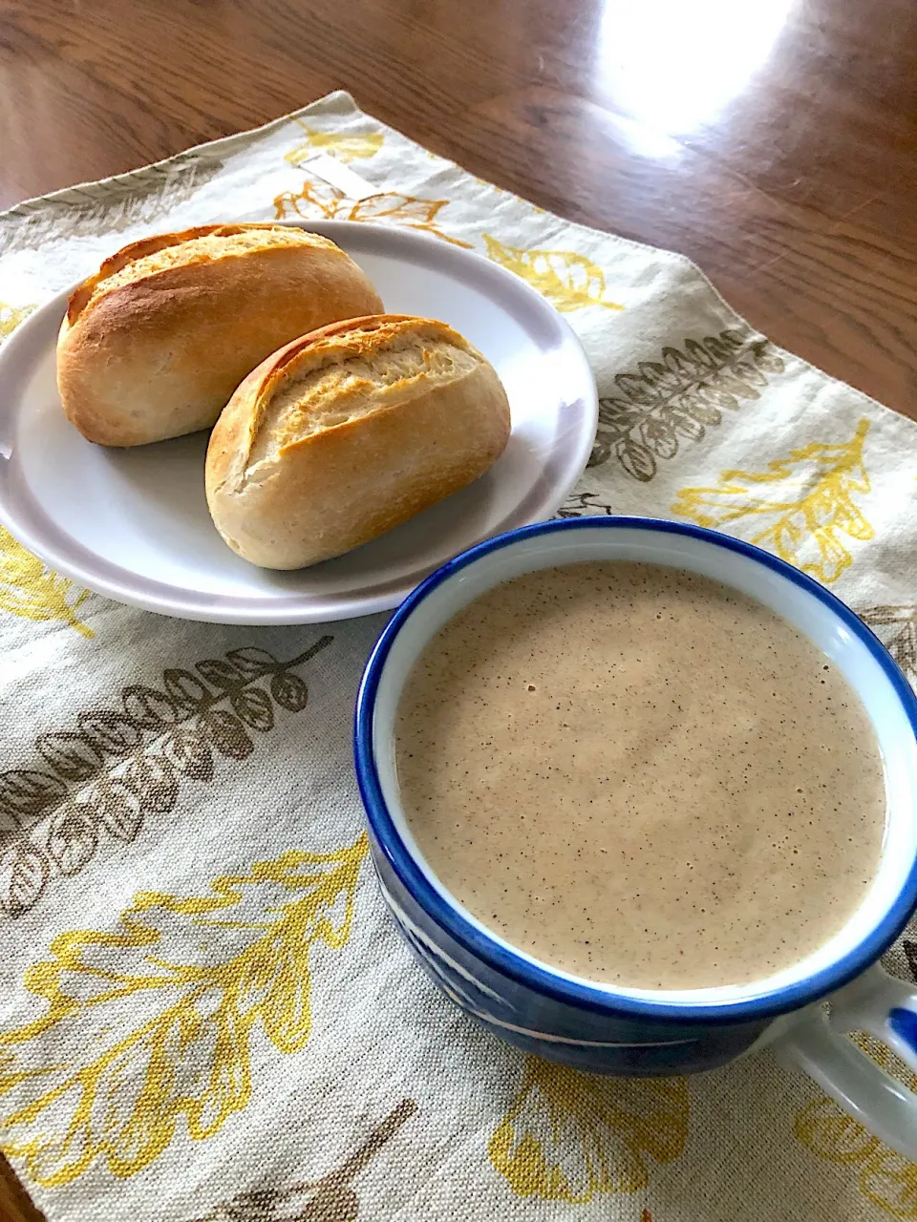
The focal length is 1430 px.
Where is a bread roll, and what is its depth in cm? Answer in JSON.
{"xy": [195, 326], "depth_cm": 40.7}
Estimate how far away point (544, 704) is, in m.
0.322
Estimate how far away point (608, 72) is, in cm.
59.9
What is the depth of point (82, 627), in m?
0.382
